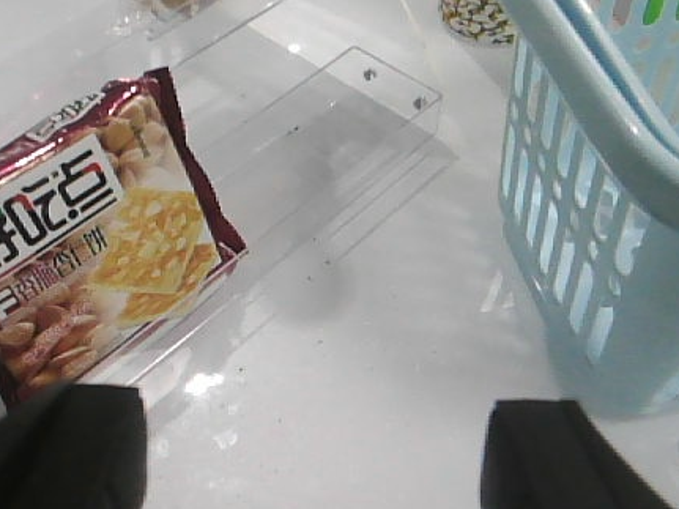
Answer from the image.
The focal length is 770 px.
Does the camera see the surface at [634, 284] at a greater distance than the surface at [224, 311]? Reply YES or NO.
NO
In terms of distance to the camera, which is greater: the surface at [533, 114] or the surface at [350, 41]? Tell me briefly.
The surface at [350, 41] is deeper.
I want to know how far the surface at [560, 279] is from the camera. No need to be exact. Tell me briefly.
Approximately 40 cm.
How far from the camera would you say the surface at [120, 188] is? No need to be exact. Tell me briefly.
Roughly 36 cm.
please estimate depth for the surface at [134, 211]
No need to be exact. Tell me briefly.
About 37 cm from the camera.
